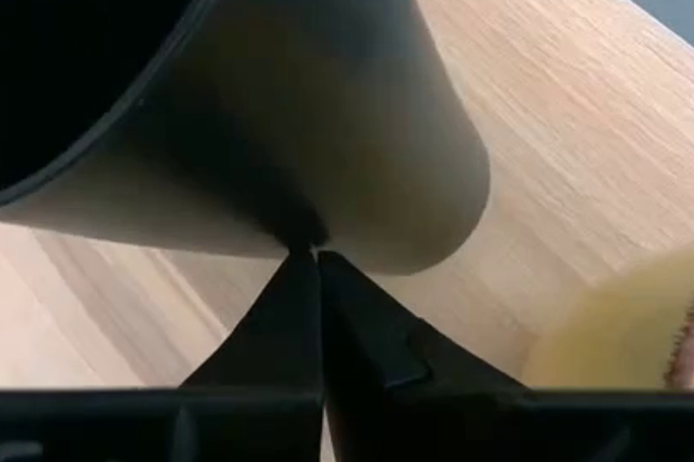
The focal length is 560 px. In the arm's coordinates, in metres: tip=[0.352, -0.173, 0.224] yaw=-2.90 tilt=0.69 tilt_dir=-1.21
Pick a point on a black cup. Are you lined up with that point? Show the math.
Black cup: pixel (166, 87)
Where the gripper would land if lowered straight down: (325, 333)
Gap right in the picture: about -0.017 m
Gap up in the picture: about 0.011 m
Picture right, in the arm's axes = (cos(yaw), sin(yaw)) = (cos(-2.90), sin(-2.90)) = (-0.971, -0.239)
Picture up, in the arm's axes = (-sin(yaw), cos(yaw)) = (0.239, -0.971)
Move = gap right * picture right + gap up * picture up = -0.017 * (-0.971, -0.239) + 0.011 * (0.239, -0.971) = (0.019, -0.007) m
Goal = tip + move = (0.352, -0.173) + (0.019, -0.007) = (0.371, -0.180) m
Length of the move = sqrt(0.019^2 + (-0.007)^2) = 0.02025 m
Lined up (within 0.02 m)? 0.02025 >= 0.02, so no
